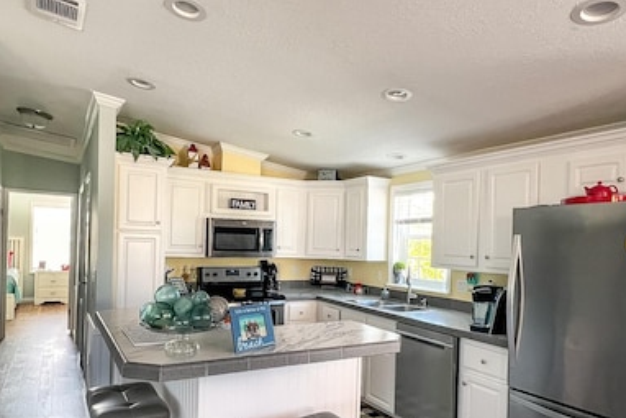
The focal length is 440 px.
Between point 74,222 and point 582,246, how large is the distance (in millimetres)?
6449

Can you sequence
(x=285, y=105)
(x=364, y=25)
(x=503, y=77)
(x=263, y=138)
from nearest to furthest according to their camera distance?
1. (x=364, y=25)
2. (x=503, y=77)
3. (x=285, y=105)
4. (x=263, y=138)

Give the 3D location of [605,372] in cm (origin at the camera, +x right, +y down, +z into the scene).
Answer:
(141, 80, 212)

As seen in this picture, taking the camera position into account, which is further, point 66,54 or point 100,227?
point 100,227

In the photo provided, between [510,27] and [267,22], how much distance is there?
44.3 inches

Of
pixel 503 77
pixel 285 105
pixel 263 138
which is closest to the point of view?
pixel 503 77

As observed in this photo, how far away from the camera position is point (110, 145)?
361cm

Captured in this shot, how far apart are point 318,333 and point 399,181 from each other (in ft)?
9.55

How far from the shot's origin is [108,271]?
11.9 ft

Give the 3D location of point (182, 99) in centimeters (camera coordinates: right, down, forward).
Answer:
(-103, -85, 345)

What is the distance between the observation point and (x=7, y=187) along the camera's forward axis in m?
5.89

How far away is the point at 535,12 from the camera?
189 centimetres

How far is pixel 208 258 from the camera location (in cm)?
450

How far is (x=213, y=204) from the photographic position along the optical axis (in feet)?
14.5

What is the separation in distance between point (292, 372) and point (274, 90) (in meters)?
1.94

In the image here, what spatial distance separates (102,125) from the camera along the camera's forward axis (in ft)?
11.9

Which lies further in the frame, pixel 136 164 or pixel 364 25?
pixel 136 164

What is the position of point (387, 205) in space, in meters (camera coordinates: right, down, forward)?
(0.79, -0.02, 4.73)

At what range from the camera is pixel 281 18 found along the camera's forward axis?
217 cm

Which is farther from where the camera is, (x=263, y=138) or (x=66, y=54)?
(x=263, y=138)

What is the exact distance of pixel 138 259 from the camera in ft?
12.4

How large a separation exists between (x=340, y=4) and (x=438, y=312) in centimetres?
270

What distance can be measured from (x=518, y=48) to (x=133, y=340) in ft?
7.33
